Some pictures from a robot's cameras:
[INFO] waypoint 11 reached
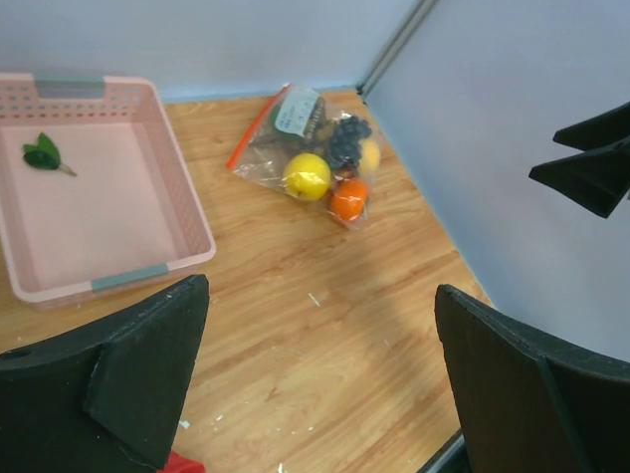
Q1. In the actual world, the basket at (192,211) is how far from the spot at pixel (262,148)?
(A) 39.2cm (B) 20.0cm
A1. (B) 20.0cm

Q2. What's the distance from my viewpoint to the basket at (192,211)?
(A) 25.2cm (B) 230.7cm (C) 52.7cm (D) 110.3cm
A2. (C) 52.7cm

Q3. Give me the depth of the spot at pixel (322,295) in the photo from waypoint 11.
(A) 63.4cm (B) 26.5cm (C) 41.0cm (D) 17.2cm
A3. (A) 63.4cm

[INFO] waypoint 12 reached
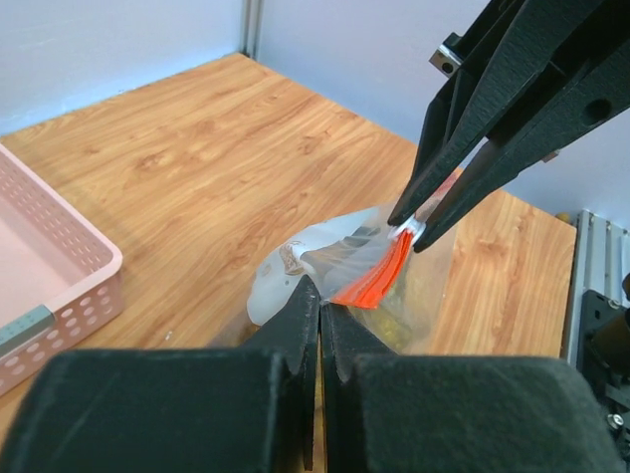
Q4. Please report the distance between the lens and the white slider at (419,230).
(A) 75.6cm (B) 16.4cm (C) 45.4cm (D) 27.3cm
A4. (B) 16.4cm

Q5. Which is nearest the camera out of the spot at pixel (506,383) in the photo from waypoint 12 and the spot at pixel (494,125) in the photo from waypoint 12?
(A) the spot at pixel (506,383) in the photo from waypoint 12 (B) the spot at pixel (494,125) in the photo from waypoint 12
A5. (A) the spot at pixel (506,383) in the photo from waypoint 12

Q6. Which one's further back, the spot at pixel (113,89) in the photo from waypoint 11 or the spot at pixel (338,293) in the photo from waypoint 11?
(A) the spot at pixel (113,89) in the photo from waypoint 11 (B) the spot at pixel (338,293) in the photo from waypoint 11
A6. (B) the spot at pixel (338,293) in the photo from waypoint 11

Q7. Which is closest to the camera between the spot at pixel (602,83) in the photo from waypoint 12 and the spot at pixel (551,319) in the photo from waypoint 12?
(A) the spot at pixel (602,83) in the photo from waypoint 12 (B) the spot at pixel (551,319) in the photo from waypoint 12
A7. (A) the spot at pixel (602,83) in the photo from waypoint 12

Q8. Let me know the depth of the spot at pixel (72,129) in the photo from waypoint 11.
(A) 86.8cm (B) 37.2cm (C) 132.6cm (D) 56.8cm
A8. (D) 56.8cm

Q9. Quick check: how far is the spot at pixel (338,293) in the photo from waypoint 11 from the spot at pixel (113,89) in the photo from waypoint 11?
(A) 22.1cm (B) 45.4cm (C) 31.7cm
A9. (B) 45.4cm

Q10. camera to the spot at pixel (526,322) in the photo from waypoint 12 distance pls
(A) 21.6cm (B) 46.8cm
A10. (B) 46.8cm

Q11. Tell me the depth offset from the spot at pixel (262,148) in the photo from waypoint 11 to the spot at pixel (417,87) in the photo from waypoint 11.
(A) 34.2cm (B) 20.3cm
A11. (B) 20.3cm

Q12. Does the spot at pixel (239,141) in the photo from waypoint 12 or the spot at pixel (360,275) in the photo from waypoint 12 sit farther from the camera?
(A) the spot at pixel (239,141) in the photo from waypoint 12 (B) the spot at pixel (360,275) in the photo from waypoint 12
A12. (A) the spot at pixel (239,141) in the photo from waypoint 12

